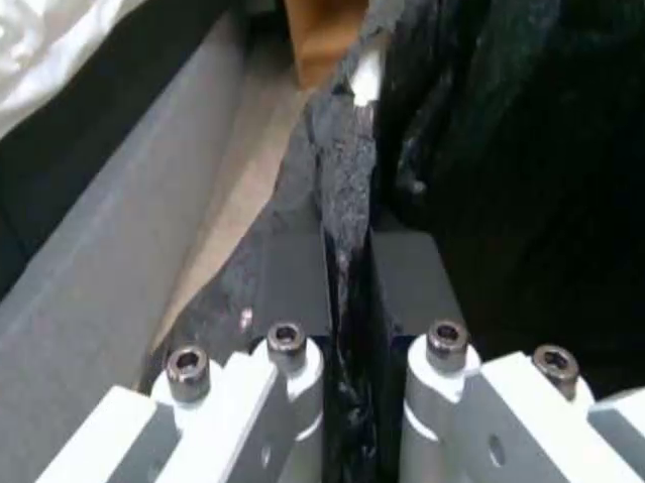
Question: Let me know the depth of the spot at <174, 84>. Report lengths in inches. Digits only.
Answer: 30.9

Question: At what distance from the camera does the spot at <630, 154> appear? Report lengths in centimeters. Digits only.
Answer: 21.0

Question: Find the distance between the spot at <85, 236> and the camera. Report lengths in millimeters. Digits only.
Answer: 573

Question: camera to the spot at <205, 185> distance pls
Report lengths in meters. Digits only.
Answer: 0.871

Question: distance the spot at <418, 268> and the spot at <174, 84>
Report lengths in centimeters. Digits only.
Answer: 75.3

